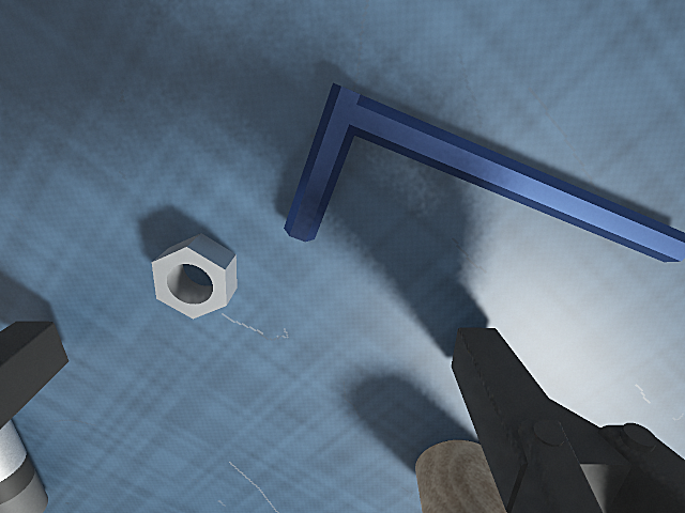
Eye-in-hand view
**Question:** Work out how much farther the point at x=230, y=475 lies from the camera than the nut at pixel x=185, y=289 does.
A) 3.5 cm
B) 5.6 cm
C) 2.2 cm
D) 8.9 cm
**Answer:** A

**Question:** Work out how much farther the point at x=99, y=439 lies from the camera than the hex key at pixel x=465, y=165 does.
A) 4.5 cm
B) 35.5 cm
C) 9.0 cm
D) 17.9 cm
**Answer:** A

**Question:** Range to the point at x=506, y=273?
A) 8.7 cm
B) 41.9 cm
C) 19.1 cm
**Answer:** A

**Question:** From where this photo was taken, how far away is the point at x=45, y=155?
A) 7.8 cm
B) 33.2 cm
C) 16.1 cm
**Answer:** A

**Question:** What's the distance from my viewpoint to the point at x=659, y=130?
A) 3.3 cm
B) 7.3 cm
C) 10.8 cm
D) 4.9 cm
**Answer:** B

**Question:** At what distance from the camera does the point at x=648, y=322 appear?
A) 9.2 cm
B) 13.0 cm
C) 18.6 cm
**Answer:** A

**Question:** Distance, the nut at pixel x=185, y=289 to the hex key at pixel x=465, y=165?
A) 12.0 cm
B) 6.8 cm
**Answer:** B

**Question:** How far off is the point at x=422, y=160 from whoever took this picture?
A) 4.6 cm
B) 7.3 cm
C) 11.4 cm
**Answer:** B

